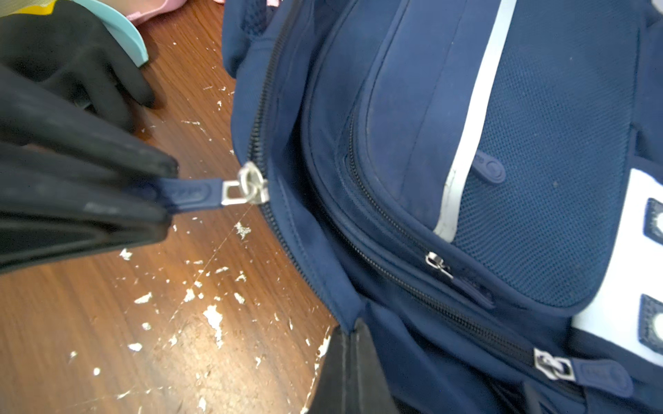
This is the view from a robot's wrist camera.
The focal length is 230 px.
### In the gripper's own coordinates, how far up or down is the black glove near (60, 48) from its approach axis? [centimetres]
It's 11.1 cm up in the gripper's frame.

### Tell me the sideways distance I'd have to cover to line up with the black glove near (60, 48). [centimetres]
Something like 23.7 cm left.

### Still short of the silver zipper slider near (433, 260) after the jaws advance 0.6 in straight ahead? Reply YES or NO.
YES

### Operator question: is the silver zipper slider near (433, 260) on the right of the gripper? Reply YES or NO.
YES

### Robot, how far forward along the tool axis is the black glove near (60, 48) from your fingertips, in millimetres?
The black glove near (60, 48): 173 mm.

